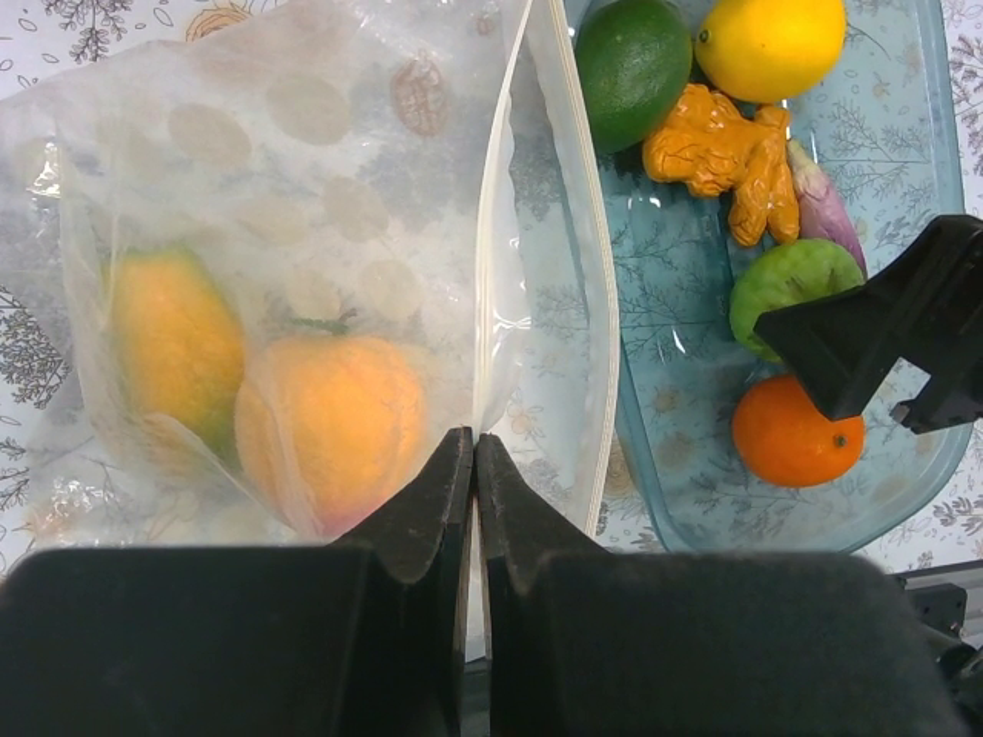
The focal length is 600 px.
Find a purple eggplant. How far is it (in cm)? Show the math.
Pixel: (824, 215)
Endpoints: (800, 220), (842, 202)
Size in the image = √((842 - 800)² + (220 - 202)²) = 46 px
Physical size ≈ 3.0 cm
Distance from the camera = focal length · physical size / size in the image = 600 · 3.0 / 46 = 39.1 cm
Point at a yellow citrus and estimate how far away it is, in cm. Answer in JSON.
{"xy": [762, 49], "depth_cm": 33.2}
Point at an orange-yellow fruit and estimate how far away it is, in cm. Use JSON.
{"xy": [790, 446], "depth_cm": 36.1}
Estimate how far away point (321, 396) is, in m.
0.225
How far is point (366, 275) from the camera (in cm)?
33.0
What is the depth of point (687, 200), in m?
0.389
